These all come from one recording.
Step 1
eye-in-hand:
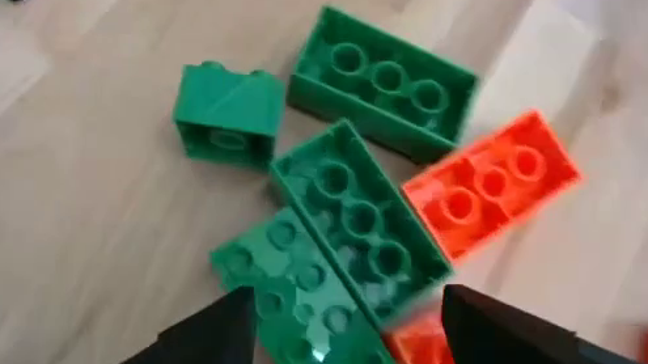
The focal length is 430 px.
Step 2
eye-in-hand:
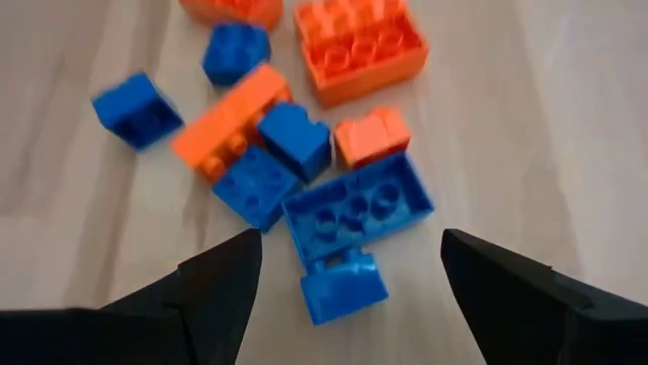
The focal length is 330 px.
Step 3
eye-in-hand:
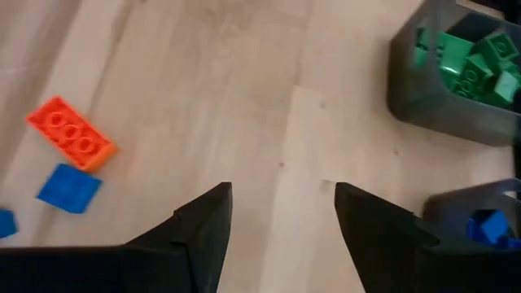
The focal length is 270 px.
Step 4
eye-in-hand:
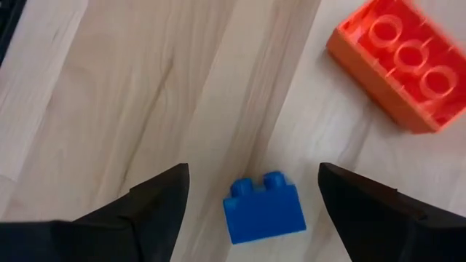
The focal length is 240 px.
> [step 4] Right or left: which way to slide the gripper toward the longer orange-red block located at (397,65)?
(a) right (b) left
a
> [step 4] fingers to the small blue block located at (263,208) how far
0.7 inches.
